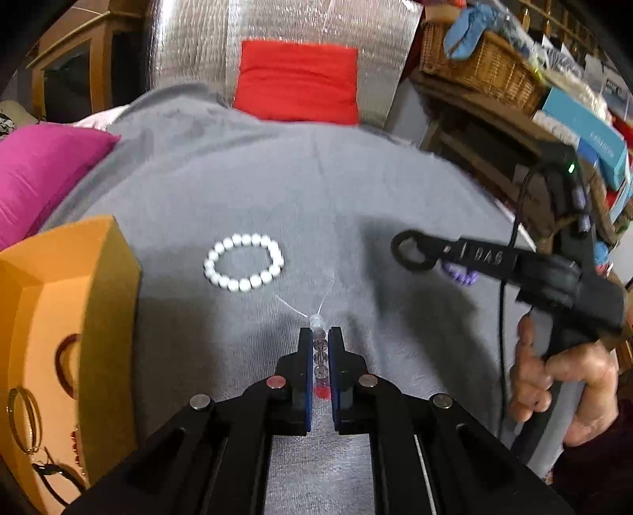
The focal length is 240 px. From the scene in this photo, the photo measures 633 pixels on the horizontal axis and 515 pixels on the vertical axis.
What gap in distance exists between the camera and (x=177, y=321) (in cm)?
16.1

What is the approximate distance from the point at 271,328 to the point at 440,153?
1160 millimetres

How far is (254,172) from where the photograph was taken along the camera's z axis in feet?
1.022

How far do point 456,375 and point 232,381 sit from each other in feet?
0.566

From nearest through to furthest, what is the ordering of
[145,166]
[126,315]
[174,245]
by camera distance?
[126,315] < [174,245] < [145,166]

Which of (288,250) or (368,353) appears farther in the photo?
(288,250)

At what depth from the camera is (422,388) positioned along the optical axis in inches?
6.07

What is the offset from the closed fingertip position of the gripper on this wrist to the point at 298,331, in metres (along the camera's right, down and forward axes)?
(-0.012, 0.009, 0.043)

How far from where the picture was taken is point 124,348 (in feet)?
0.389

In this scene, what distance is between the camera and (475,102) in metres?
0.455

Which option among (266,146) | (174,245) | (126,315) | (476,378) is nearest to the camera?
(126,315)

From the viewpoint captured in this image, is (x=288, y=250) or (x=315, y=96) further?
(x=315, y=96)

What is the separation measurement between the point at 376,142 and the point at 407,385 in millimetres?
555

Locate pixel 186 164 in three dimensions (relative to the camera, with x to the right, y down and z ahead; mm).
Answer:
(-198, -164, 309)

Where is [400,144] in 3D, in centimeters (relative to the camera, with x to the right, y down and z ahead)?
(23.3, -34.9, 57.5)

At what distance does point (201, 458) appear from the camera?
47 mm

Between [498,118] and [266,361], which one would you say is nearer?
[266,361]

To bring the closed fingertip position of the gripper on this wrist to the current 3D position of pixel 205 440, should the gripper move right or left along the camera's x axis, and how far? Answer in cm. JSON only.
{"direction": "left", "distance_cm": 3.3}

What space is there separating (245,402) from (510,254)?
0.456ft

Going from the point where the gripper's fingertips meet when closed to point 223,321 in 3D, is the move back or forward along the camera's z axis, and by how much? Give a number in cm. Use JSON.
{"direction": "forward", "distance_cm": 3.9}

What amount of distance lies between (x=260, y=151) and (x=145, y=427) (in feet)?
1.310

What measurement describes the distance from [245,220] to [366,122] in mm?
887

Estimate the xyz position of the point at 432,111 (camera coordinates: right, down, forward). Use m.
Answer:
(0.518, -0.709, 0.817)

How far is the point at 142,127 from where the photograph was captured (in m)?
0.319

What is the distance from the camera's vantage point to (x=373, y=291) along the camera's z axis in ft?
0.677

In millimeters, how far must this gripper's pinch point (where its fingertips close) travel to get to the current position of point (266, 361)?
49

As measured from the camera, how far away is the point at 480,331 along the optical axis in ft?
0.650
